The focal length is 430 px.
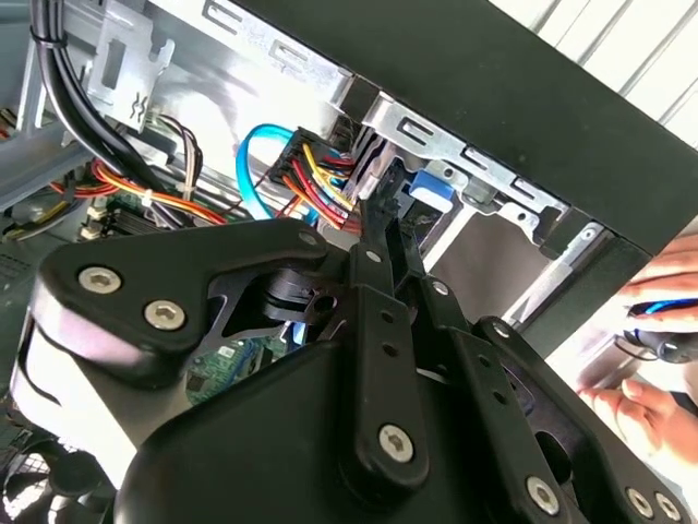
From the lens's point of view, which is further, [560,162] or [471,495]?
[560,162]

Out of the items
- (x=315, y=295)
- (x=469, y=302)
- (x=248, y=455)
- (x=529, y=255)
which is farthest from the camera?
(x=469, y=302)

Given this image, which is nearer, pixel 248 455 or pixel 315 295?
pixel 248 455

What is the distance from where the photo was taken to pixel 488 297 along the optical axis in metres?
0.234

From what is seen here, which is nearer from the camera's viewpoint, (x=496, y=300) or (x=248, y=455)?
(x=248, y=455)

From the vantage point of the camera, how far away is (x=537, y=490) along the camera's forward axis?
0.213 feet

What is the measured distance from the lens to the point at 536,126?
5.42 inches

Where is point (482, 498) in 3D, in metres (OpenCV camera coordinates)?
(0.022, 0.038, 0.069)

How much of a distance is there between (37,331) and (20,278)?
0.974 ft

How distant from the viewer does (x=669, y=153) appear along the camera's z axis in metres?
0.142

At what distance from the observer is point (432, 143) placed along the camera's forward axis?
14.6cm

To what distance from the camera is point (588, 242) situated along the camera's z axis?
0.542 feet

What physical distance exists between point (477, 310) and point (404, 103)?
0.143 m

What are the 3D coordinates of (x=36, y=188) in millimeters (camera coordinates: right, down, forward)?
(-165, -38, 227)

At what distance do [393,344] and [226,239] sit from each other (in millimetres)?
43

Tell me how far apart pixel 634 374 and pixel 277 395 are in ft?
1.580

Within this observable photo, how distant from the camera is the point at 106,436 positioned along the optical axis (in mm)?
65

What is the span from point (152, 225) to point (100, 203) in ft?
0.125

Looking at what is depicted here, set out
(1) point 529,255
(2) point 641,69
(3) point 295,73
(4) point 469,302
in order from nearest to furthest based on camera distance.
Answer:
1. (3) point 295,73
2. (1) point 529,255
3. (4) point 469,302
4. (2) point 641,69

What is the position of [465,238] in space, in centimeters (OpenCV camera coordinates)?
(8.2, -1.5, 29.9)

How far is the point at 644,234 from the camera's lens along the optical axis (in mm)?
156

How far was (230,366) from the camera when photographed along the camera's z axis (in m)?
0.409

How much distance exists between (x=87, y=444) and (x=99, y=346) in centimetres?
1.9
